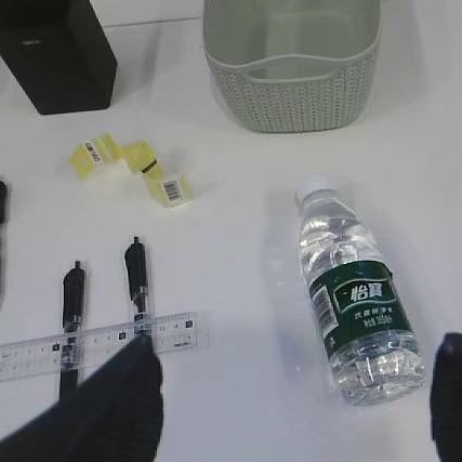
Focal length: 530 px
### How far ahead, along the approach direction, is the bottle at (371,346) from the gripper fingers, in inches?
6.7

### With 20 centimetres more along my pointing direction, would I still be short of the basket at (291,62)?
yes

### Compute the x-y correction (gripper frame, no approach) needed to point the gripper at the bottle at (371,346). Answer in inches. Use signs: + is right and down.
[2.0, 4.9]

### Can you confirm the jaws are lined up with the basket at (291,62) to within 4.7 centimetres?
yes

